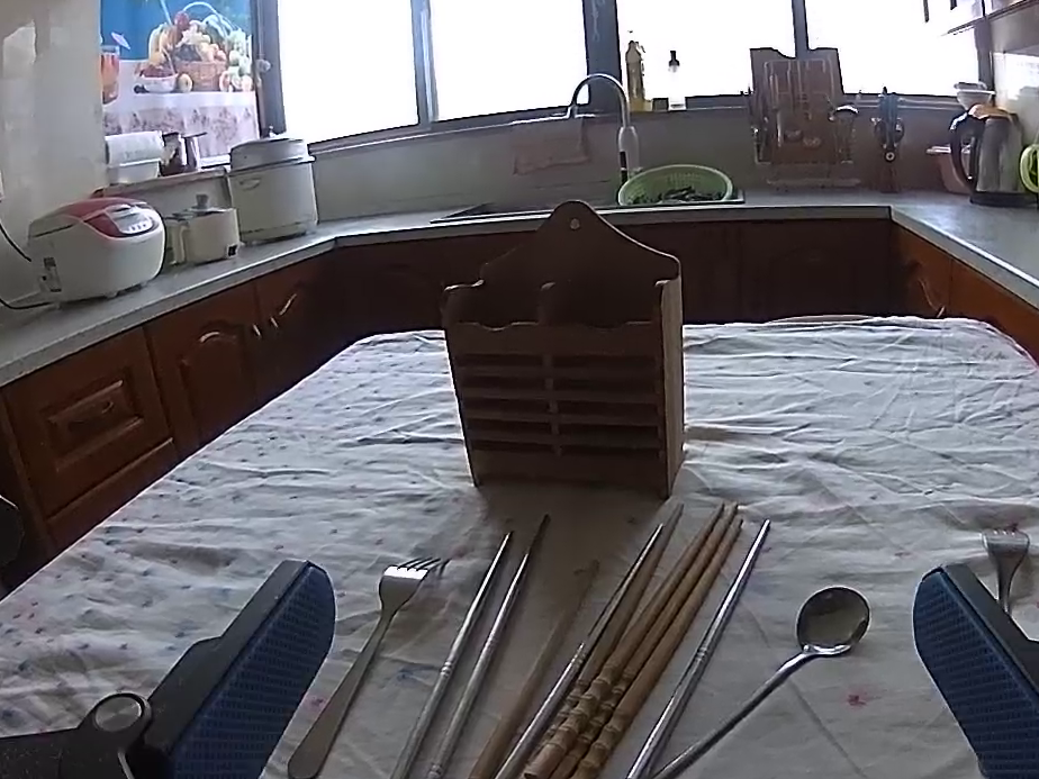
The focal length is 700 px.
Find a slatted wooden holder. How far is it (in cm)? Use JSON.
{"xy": [566, 341], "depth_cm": 42.8}
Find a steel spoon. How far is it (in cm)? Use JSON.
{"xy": [829, 625], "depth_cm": 29.2}
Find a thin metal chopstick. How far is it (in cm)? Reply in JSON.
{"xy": [472, 615], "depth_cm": 33.3}
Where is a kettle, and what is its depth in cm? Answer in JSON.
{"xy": [985, 138], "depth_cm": 145.5}
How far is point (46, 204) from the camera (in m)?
1.256
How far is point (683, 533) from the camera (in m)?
0.401
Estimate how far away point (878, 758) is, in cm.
22.5
